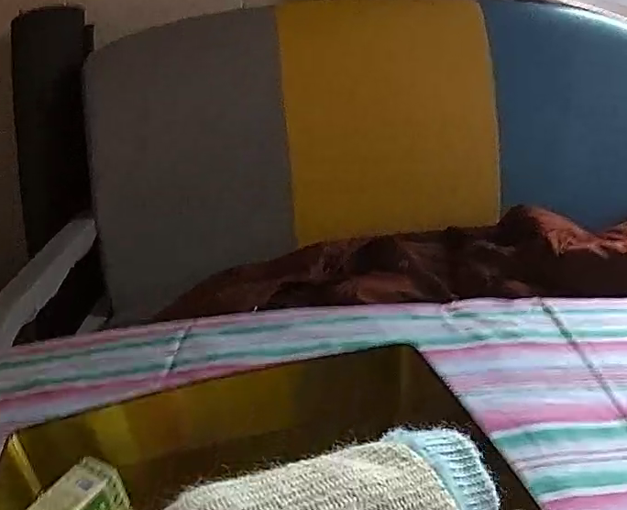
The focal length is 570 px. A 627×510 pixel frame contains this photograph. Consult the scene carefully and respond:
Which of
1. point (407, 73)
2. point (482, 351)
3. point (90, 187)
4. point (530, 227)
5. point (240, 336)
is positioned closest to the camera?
point (482, 351)

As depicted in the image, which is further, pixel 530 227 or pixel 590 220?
pixel 590 220

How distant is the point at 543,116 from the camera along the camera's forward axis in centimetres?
99.2

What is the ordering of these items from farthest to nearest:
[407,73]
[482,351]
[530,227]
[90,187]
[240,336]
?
[90,187] > [407,73] > [530,227] > [240,336] > [482,351]

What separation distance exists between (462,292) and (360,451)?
72.3cm

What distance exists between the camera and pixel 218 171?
1.013m

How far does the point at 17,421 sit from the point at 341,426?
0.905ft

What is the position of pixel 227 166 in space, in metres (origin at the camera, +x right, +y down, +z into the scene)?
(-0.151, -0.164, 1.011)

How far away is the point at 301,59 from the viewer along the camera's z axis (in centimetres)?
99.3

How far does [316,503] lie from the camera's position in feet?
0.293

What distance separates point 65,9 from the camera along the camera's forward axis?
41.85 inches

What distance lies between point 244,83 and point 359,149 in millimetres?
239

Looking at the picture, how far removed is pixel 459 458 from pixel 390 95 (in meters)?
0.955

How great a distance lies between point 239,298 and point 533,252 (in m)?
0.429

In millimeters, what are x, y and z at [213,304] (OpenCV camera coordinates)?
(-133, 64, 748)

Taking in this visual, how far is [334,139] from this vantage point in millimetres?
1001

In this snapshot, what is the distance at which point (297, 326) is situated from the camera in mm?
510

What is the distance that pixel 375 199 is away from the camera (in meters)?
1.013

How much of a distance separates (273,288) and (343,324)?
0.767 ft

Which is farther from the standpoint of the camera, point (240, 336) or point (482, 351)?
point (240, 336)

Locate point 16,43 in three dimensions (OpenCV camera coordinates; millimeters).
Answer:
(-617, -503, 1046)

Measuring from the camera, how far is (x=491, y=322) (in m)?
0.492
